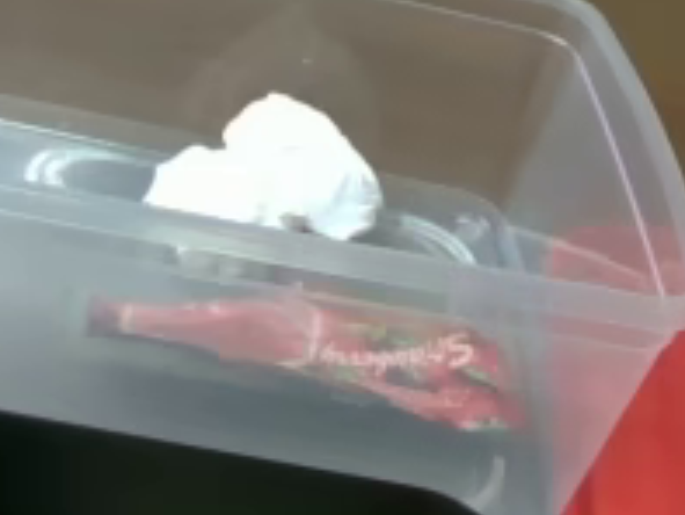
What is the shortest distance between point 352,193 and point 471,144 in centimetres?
7.1

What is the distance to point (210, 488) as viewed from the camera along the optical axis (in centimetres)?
27.8

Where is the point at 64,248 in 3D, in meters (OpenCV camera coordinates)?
(-0.061, -0.002, 0.252)

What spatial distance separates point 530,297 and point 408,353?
0.033m

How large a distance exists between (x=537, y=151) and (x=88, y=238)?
204 mm

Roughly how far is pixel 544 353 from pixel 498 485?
0.047 m

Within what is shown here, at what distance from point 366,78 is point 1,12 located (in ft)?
0.442

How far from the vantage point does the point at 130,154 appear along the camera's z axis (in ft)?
1.416

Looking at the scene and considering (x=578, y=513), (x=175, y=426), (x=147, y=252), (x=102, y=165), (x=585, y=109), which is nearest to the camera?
(x=147, y=252)

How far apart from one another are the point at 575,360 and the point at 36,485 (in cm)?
13.1

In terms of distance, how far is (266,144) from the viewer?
0.375 metres

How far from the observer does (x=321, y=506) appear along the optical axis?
28.0cm

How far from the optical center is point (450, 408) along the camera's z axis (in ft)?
0.915

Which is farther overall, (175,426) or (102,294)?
(175,426)

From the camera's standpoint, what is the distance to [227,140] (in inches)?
14.94

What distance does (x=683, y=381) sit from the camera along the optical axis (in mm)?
401

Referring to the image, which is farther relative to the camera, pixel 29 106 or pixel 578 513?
pixel 29 106

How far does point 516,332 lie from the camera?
264 millimetres

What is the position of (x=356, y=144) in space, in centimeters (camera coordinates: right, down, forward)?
(0.6, -4.4, 43.4)

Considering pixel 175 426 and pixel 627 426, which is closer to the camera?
pixel 175 426

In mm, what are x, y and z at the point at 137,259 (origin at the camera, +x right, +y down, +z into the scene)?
(-45, 0, 253)

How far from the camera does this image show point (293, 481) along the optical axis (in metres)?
0.277

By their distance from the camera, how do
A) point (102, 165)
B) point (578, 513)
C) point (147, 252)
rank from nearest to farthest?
point (147, 252)
point (578, 513)
point (102, 165)
